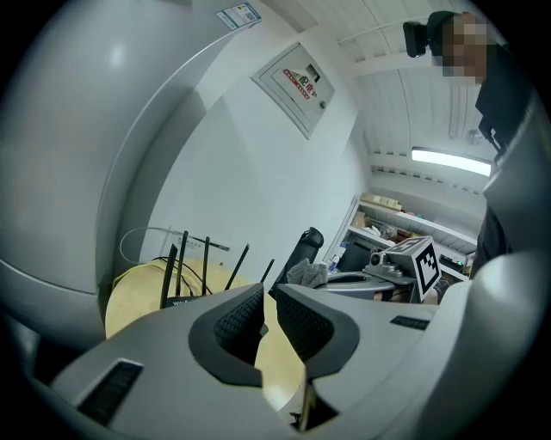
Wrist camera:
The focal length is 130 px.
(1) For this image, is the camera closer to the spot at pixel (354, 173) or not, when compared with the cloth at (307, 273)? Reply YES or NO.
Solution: NO
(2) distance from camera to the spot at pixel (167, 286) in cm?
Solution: 18.9 cm
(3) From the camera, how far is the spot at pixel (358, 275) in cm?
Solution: 17.2 cm
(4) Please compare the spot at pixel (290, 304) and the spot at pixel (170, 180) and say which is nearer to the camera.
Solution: the spot at pixel (290, 304)
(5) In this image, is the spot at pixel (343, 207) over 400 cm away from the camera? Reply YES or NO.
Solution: NO
